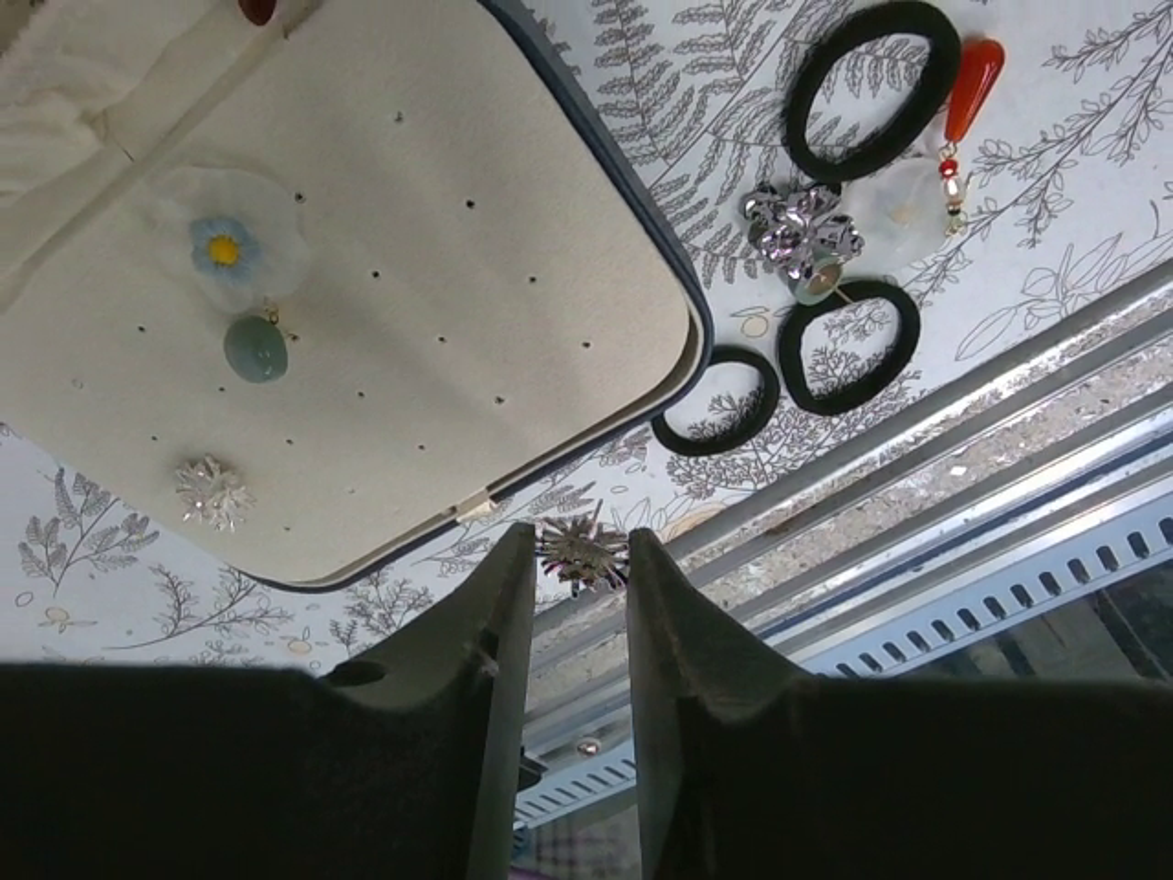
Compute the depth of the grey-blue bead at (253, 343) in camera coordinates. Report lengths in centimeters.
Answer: The depth of the grey-blue bead at (253, 343) is 15.1 centimeters.
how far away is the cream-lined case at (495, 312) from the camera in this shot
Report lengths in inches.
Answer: The distance from the camera to the cream-lined case at (495, 312) is 6.2 inches.
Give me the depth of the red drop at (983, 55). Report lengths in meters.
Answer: Along the camera's viewing axis, the red drop at (983, 55) is 0.153 meters out.
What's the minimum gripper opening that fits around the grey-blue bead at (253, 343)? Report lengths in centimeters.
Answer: The grey-blue bead at (253, 343) measures 1.4 centimeters across.
